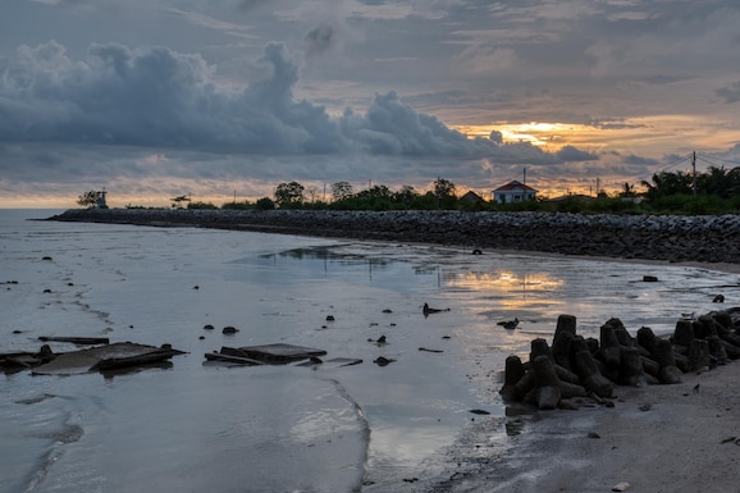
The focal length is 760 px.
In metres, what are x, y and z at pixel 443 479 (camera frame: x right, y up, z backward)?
(0.71, -2.25, -7.34)

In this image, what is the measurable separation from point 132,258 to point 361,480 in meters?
39.0

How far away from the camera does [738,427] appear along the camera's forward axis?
27.1 ft

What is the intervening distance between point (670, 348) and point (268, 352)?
667cm

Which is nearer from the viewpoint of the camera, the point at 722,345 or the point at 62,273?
the point at 722,345

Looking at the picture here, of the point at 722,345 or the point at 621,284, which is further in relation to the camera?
the point at 621,284

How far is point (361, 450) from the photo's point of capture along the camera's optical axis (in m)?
8.47

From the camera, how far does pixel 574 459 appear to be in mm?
7650

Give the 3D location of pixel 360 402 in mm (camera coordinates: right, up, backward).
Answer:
(-133, -2165, -10555)

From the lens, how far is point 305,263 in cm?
3688

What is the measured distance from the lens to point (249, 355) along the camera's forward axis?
13.6 m

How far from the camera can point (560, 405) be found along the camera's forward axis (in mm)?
9624

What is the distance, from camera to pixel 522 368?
34.3ft

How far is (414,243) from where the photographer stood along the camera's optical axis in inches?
2116

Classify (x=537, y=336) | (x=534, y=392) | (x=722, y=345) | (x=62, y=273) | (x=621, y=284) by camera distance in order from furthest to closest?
(x=62, y=273) → (x=621, y=284) → (x=537, y=336) → (x=722, y=345) → (x=534, y=392)

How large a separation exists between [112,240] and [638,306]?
2431 inches

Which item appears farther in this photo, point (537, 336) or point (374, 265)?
point (374, 265)

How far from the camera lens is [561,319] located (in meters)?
11.1

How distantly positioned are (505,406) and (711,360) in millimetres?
3874

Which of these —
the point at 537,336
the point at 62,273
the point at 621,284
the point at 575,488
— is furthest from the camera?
the point at 62,273

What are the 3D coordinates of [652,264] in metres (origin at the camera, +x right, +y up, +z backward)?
(12.11, -0.77, -32.55)

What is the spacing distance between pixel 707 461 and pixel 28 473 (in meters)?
6.87

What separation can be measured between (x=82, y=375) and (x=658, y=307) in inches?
523
